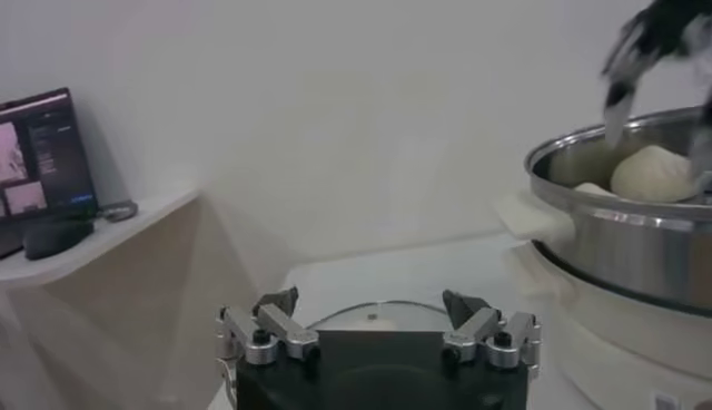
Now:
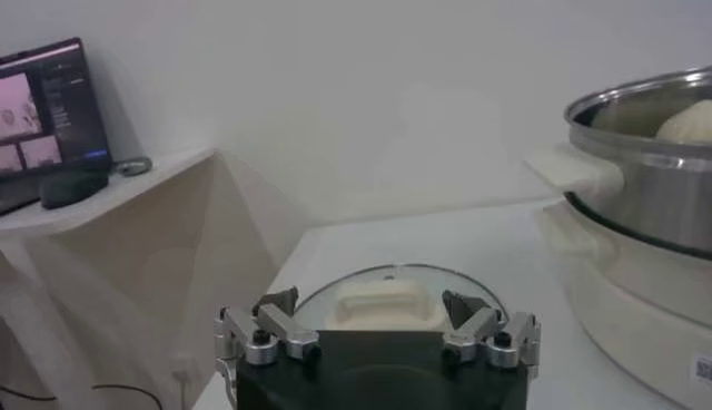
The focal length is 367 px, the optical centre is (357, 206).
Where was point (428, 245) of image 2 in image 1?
[411, 281]
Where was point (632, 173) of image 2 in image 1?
[584, 223]
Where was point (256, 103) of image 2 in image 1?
[240, 145]
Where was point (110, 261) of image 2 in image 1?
[95, 304]
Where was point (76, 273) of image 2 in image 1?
[58, 317]
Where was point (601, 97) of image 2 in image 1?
[557, 143]
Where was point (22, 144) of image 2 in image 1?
[7, 190]
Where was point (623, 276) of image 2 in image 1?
[585, 316]
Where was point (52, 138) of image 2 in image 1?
[38, 184]
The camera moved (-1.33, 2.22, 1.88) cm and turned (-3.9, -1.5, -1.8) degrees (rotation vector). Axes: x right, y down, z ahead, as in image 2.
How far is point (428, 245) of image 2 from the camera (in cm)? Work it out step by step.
Same point in image 1: (411, 281)
Lens distortion: small
Without the rotation = (411, 281) rotated by (3.9, 1.5, 1.8) degrees = (418, 257)
Shift in y = 257 - 245 = 12 px
Pixels from centre = 257 - 206 = 51 px
Depth = (focal length * move down - pixels from centre * move ahead) / shift = (367 * 2.22 - 51 * 1.88) / 12 = (814.74 - 95.88) / 12 = 718.86 / 12 = 59.9 cm
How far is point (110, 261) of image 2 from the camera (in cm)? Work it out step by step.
Same point in image 1: (95, 304)
Lens distortion: small
Without the rotation = (95, 304) rotated by (3.9, 1.5, 1.8) degrees = (110, 268)
Shift in y = 268 - 261 = 7 px, too small to triangulate
Estimated depth: about 94.0 cm
